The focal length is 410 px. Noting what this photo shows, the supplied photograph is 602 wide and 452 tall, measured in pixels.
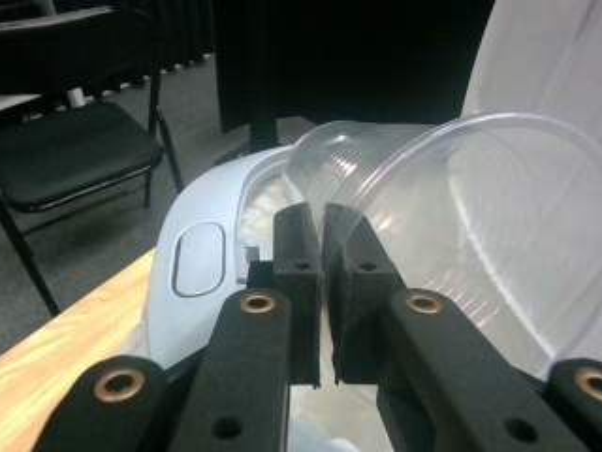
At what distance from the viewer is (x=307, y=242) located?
0.095 m

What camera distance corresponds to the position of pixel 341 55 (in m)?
1.300

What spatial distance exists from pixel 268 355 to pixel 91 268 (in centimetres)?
135.7

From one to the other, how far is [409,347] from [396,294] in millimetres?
13

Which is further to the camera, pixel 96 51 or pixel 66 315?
pixel 96 51

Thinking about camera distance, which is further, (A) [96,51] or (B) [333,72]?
(B) [333,72]

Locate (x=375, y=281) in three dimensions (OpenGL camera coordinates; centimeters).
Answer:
(1.4, -1.1, -8.0)

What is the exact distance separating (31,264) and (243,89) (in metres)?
0.911

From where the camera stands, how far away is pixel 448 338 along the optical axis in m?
0.066

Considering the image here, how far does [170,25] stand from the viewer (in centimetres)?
217.7

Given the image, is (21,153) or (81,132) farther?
(81,132)

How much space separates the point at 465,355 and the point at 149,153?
1.030m

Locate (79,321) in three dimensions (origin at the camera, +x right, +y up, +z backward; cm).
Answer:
(-23.9, -10.3, -42.7)

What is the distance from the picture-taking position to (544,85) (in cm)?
18.0

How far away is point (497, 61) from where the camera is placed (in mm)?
208

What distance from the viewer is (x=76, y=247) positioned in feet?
4.281

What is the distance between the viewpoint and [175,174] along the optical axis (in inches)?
42.50

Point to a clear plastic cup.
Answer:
(480, 234)
